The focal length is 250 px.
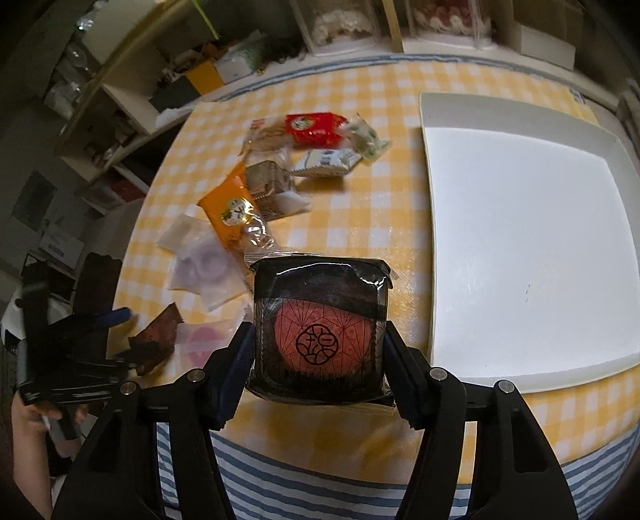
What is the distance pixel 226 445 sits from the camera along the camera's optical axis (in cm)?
17.7

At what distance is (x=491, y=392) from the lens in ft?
0.20

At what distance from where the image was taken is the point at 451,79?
0.24 metres

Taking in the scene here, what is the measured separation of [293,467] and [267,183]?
26.6 centimetres

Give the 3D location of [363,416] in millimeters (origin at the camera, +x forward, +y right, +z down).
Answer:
(161, 37, 119)

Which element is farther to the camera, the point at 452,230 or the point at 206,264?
the point at 206,264

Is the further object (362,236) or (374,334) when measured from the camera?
(362,236)

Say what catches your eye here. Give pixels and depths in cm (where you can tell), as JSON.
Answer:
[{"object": "white packet", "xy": [326, 160], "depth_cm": 21.8}, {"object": "white tray", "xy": [520, 240], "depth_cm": 16.4}, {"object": "purple-ring pouch", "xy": [200, 260]}, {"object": "red packet", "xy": [316, 128], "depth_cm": 24.7}, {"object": "orange packet", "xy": [230, 208], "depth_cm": 20.6}, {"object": "round red cake", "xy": [320, 288], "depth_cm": 10.1}]

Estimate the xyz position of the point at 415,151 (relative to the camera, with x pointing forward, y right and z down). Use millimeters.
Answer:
(228, 106, -117)

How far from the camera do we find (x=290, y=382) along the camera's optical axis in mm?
94

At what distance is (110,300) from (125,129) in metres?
0.68

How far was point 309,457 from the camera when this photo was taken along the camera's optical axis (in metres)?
0.16

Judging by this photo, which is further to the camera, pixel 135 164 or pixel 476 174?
pixel 135 164

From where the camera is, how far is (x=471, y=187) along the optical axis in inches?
7.71

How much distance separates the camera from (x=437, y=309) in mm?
177

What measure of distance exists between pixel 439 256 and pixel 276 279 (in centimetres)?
14.9

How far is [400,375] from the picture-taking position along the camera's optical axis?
78 mm

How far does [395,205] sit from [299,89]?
0.26 m
